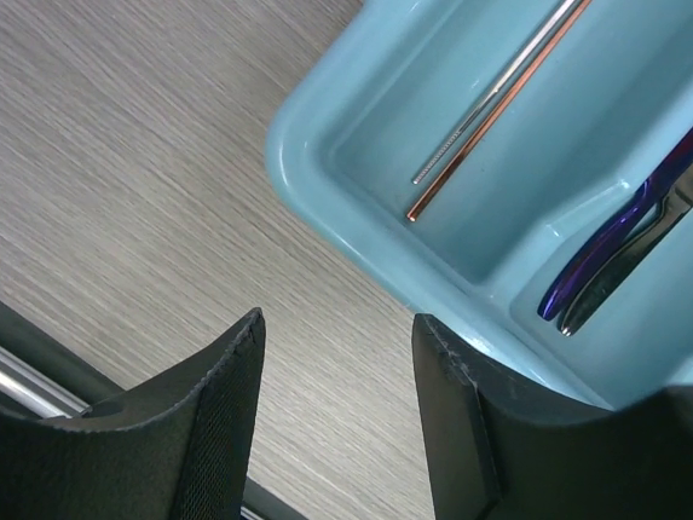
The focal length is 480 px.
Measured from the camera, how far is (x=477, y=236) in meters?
0.279

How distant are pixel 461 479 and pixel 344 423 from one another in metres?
0.225

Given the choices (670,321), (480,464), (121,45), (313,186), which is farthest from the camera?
(670,321)

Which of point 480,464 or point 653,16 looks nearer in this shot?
point 480,464

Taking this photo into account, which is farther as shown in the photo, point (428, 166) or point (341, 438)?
point (341, 438)

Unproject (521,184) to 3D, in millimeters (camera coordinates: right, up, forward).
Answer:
(104, 45, 279)

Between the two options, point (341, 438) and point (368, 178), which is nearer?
point (368, 178)

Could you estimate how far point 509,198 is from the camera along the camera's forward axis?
0.279 meters

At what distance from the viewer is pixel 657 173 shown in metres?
0.285

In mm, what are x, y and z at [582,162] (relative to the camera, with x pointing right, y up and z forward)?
(123, 51, 245)

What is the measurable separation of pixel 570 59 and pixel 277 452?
0.981 ft

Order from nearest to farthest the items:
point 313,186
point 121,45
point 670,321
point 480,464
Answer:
point 480,464, point 313,186, point 121,45, point 670,321

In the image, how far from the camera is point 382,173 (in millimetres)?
275

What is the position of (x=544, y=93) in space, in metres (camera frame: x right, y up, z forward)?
(0.116, 0.097, 0.275)

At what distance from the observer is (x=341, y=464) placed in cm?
30.8

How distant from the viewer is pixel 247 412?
12.3 centimetres

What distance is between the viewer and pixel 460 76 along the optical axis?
0.885 feet

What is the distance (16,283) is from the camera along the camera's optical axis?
0.908ft

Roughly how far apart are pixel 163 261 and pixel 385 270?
0.151 meters

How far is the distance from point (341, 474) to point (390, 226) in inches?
7.40

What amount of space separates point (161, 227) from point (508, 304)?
0.652ft

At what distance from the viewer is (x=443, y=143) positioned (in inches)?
10.84

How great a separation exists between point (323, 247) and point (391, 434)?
13.0cm
